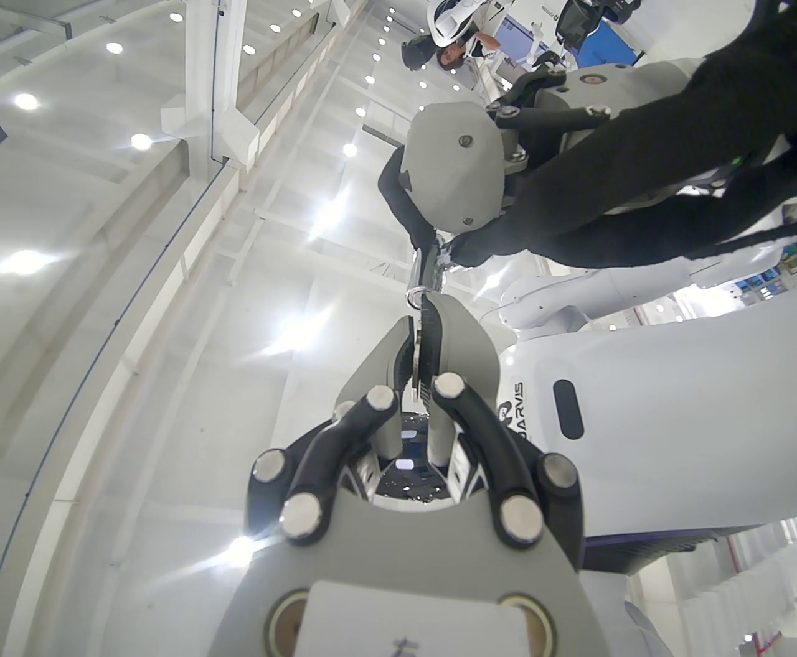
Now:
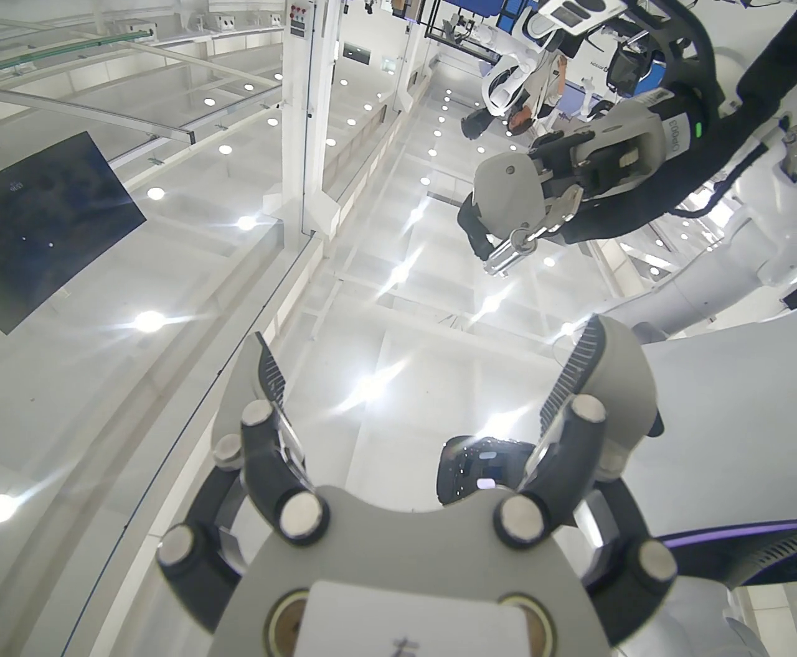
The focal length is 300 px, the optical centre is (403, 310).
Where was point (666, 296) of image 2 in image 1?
[598, 284]
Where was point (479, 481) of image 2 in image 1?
[399, 462]
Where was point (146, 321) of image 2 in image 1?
[21, 262]
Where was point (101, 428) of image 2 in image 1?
out of view
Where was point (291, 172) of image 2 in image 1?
[197, 80]
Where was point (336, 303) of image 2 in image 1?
[258, 245]
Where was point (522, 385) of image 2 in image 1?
hidden
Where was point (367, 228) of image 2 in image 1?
[292, 160]
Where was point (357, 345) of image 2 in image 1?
[283, 292]
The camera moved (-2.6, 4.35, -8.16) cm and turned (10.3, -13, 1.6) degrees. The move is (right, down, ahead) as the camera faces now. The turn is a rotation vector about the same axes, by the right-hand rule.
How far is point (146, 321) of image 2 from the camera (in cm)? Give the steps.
Match in image 1: (21, 262)
Lens distortion: too large to triangulate
Depth ≈ 384.4 cm
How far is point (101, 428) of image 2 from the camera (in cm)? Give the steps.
Match in image 1: out of view, so can't triangulate
Depth ≈ 327.9 cm
